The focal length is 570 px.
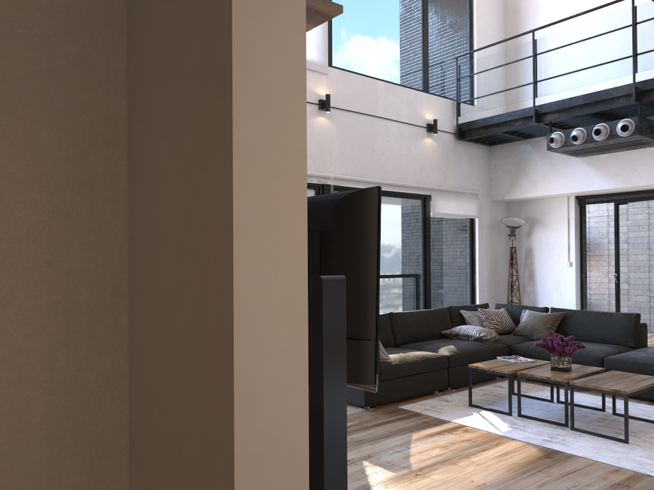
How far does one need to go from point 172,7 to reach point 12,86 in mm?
306

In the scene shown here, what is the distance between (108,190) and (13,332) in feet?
0.98

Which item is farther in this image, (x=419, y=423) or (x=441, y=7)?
(x=441, y=7)

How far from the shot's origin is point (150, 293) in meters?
0.99

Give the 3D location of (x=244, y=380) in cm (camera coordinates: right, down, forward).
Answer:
(-11, 17, 78)

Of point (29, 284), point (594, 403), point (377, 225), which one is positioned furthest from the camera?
point (594, 403)

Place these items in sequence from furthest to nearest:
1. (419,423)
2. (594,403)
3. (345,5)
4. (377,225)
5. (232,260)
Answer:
(345,5) > (594,403) > (419,423) > (377,225) > (232,260)

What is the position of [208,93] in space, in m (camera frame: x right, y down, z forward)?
(-0.17, -0.23, 0.83)

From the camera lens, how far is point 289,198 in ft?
2.73

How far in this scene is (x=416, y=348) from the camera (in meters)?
5.70

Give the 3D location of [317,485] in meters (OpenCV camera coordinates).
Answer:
(-0.02, 0.55, 1.35)

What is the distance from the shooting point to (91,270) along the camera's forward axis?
104 cm

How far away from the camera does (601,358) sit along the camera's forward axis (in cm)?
518

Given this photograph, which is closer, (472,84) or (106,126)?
(106,126)

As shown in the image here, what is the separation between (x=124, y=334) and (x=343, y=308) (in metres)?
0.54

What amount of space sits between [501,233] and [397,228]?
202cm

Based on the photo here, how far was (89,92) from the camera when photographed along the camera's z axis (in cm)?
104

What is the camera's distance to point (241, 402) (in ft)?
2.54

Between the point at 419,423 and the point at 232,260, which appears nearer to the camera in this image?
the point at 232,260

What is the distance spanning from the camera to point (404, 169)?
6.73m

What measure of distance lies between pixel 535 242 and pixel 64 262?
749 cm

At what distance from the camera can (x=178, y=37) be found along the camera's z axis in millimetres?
907

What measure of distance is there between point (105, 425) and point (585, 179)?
22.4 ft
